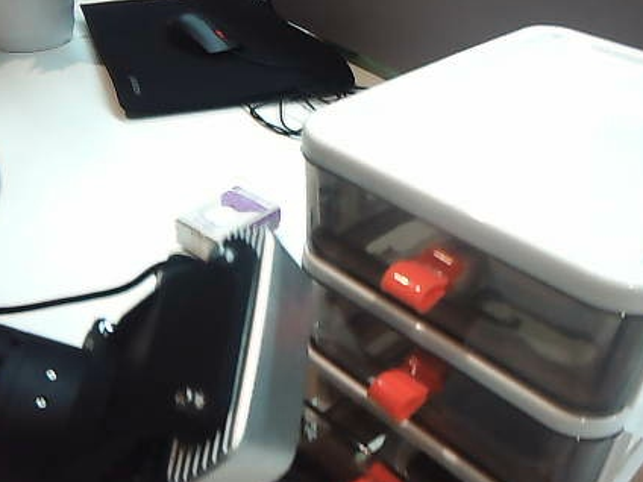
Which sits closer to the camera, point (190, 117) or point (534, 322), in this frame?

point (534, 322)

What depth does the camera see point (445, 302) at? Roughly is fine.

21 centimeters

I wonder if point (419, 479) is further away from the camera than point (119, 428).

yes

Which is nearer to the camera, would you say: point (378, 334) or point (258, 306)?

point (258, 306)

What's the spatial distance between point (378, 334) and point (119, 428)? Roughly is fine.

9 centimeters

